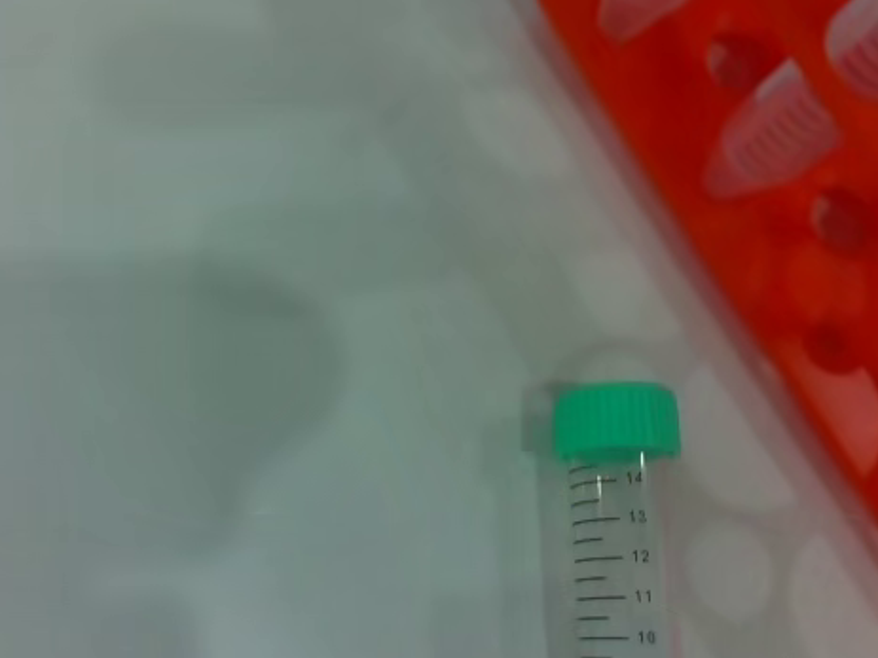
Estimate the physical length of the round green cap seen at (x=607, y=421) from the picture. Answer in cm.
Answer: 1.9 cm.
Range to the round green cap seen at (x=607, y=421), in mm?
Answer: Depth: 184 mm.
